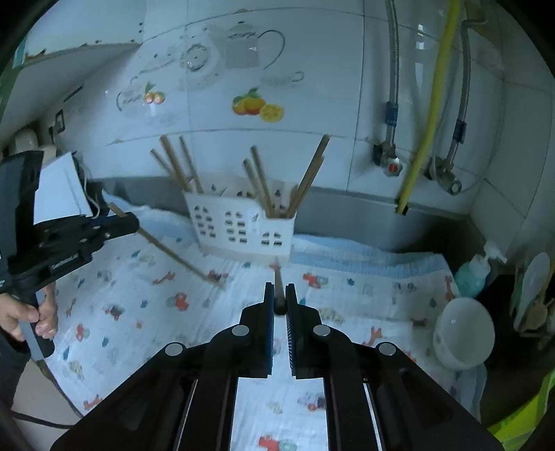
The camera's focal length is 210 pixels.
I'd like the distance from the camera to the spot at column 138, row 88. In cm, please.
~32.5 cm
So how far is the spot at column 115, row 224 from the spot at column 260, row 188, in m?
~0.177 m
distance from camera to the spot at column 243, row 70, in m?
~0.295 m
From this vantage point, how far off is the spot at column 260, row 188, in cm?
~26.8 cm
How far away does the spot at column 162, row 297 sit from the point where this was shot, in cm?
~32.9 cm
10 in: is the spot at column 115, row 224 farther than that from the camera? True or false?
False
